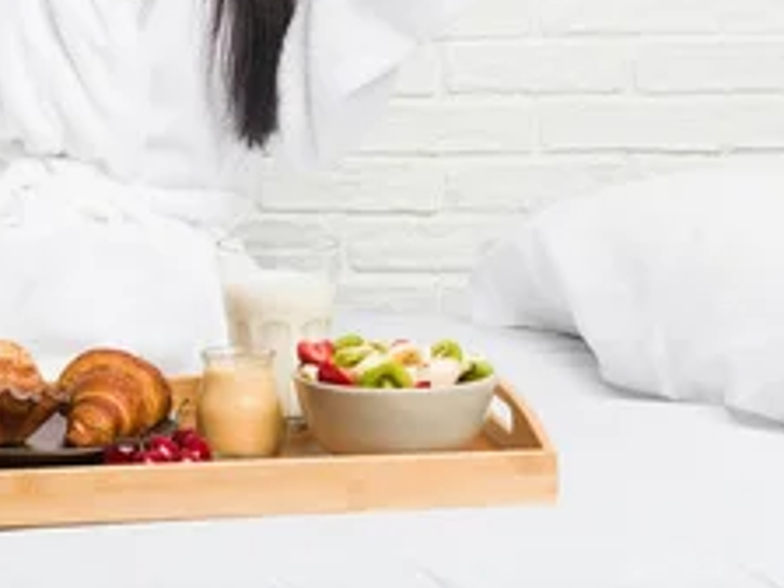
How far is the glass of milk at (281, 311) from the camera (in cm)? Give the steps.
Edges: (294, 226), (293, 419)
Real size ≈ 17.1 cm
Size in pixels = √((294 − 293)² + (419 − 226)²) = 193 px
Focal length ≈ 2510 px
Depth = focal length × real size ÷ size in pixels = 2510 × 17.1 ÷ 193 = 222.4 cm
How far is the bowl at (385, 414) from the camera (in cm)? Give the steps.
Edges: (303, 414), (490, 414)
Real size ≈ 15.1 cm
Size in pixels = 490 − 303 = 187 px
Depth = focal length × real size ÷ size in pixels = 2510 × 15.1 ÷ 187 = 202.7 cm
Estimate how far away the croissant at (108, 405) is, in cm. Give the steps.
Edges: (58, 393), (172, 393)
Real size ≈ 9.4 cm
Size in pixels = 172 − 58 = 114 px
Depth = focal length × real size ÷ size in pixels = 2510 × 9.4 ÷ 114 = 207.0 cm
